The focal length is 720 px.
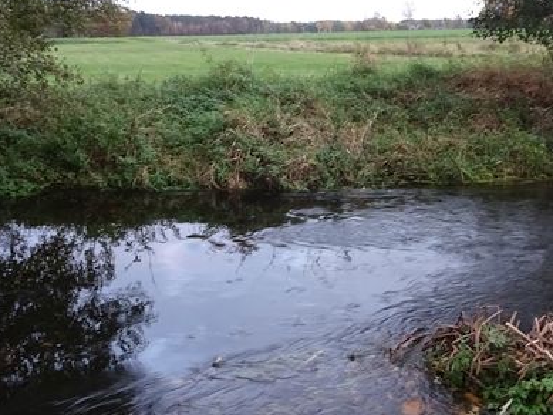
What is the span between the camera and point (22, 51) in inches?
513

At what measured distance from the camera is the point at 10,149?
16.4m

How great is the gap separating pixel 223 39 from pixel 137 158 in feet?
123

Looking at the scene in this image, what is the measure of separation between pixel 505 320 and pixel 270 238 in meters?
5.41

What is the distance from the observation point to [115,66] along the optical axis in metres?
28.1

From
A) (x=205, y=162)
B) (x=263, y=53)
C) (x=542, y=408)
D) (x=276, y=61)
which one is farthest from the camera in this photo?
(x=263, y=53)

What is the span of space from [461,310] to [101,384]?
410 centimetres

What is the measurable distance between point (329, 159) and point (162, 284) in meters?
7.32

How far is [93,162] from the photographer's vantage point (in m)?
16.7

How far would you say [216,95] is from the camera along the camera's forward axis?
19.2 meters

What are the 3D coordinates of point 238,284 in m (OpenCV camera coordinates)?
(-0.53, 1.08, 10.09)

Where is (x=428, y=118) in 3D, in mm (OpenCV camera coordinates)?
(3936, -2293, 18516)

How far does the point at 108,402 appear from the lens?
6.76 metres

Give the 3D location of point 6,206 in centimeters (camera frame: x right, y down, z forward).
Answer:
(-549, -1, 1518)

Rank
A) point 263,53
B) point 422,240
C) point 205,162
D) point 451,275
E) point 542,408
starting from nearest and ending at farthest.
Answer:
point 542,408
point 451,275
point 422,240
point 205,162
point 263,53

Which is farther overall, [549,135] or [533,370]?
[549,135]

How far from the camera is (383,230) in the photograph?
41.2 ft

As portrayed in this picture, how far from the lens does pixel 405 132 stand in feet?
58.9

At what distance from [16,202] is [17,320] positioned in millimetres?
6887

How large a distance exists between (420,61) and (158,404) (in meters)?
17.6

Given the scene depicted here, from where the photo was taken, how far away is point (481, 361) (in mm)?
6459

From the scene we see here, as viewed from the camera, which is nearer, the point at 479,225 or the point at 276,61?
the point at 479,225

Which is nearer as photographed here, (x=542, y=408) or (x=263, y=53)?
(x=542, y=408)
